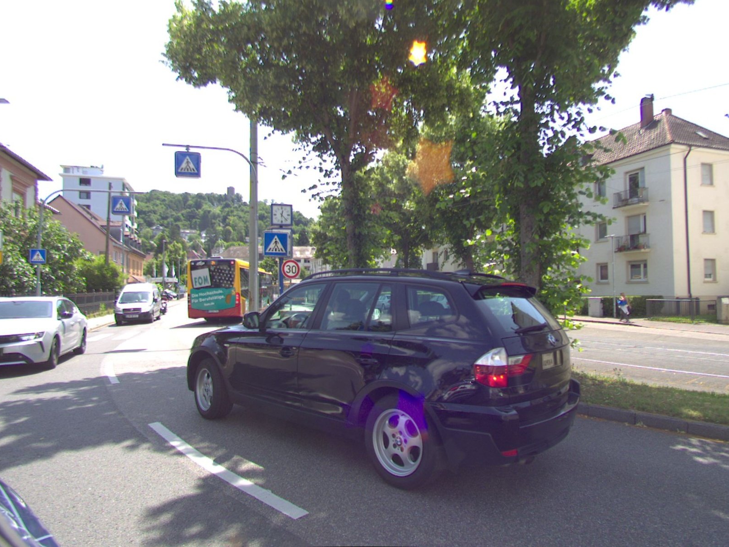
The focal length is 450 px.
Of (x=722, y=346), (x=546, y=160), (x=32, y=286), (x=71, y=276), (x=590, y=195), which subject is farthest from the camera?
(x=71, y=276)

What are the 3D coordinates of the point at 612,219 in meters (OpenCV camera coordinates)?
(4.41, -0.94, 8.06)

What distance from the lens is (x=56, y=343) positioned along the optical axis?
9388 mm

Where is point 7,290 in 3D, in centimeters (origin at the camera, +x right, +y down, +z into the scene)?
(-1573, 74, 2013)

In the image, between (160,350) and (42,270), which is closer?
(160,350)

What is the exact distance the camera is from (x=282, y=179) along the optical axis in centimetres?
1097

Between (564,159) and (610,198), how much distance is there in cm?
178

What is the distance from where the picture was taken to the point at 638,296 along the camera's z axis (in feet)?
95.6

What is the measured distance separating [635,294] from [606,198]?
2510 cm

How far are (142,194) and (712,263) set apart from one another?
3281cm

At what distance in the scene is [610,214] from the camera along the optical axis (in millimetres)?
7885

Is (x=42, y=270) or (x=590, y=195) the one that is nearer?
(x=590, y=195)

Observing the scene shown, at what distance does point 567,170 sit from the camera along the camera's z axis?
24.0 ft

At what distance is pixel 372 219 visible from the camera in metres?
11.6

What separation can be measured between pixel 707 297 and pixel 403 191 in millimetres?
19606

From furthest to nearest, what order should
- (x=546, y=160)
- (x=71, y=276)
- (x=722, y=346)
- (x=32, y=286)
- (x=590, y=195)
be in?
(x=71, y=276) > (x=32, y=286) > (x=722, y=346) > (x=590, y=195) > (x=546, y=160)

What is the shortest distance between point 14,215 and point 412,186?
2281 centimetres

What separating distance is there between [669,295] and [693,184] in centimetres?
679

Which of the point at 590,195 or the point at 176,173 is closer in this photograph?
the point at 590,195

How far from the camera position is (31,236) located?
2262 cm

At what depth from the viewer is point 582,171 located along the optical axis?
7.06 metres

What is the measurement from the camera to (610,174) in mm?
6794

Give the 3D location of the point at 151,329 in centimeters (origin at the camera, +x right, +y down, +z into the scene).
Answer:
(-988, 255, 2121)
